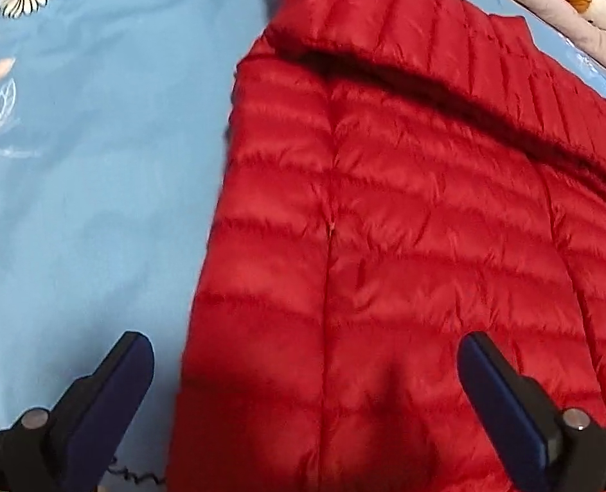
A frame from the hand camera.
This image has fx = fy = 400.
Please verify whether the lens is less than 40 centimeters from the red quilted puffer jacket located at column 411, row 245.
Yes.
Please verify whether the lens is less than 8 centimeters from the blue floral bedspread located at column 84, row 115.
No.
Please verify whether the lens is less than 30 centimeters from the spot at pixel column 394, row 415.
Yes.
